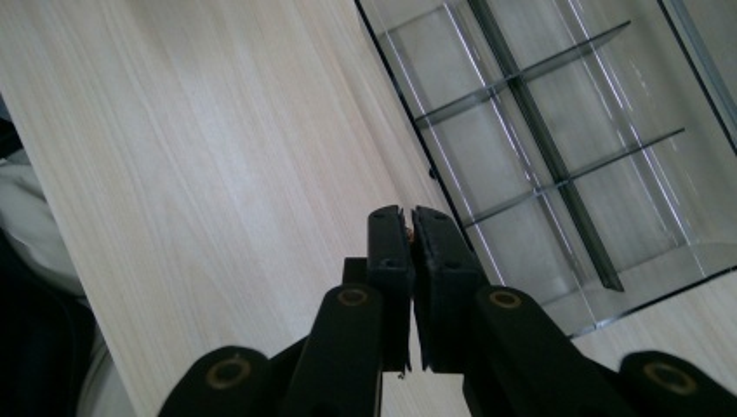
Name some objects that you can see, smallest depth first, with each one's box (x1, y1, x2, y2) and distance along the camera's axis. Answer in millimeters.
clear plastic divided tray: [356, 0, 737, 334]; 207 mm
white cloth: [0, 151, 136, 417]; 307 mm

